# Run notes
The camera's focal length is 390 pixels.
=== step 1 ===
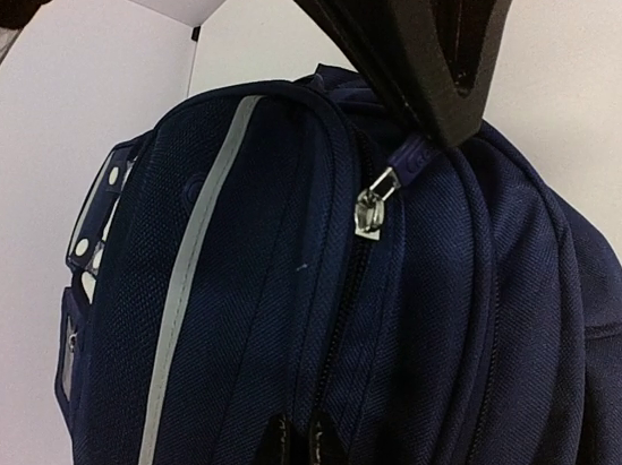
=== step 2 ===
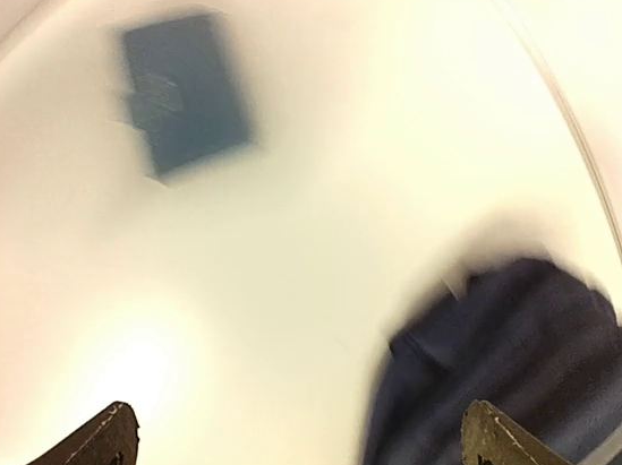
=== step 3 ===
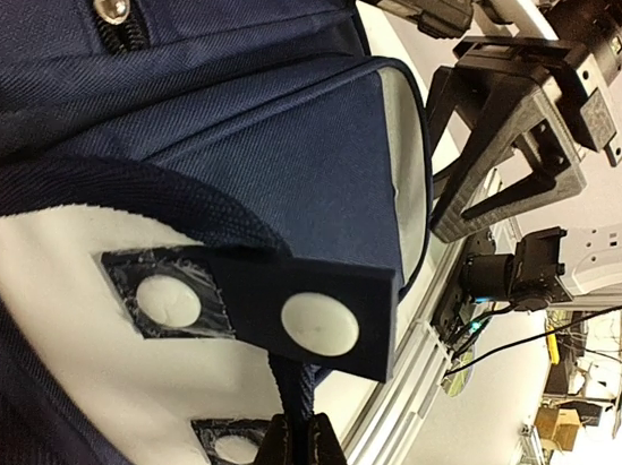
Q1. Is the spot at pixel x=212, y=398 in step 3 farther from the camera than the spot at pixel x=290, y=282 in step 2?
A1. no

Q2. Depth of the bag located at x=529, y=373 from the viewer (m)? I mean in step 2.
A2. 0.249 m

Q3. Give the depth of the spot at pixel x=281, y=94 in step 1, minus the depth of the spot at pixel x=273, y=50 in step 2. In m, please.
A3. -0.136 m

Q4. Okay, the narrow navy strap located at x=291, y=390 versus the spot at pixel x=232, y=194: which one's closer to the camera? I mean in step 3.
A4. the narrow navy strap located at x=291, y=390

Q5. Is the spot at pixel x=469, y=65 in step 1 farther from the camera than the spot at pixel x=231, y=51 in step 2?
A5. no

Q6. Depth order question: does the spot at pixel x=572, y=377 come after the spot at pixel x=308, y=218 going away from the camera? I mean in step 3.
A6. yes

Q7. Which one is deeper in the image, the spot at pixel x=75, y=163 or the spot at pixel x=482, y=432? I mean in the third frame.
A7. the spot at pixel x=482, y=432

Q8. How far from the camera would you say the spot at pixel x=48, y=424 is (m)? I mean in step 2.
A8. 0.219 m

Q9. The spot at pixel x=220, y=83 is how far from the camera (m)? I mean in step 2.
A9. 0.245 m

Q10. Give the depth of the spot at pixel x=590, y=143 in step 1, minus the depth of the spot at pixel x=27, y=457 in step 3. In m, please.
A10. 0.094 m

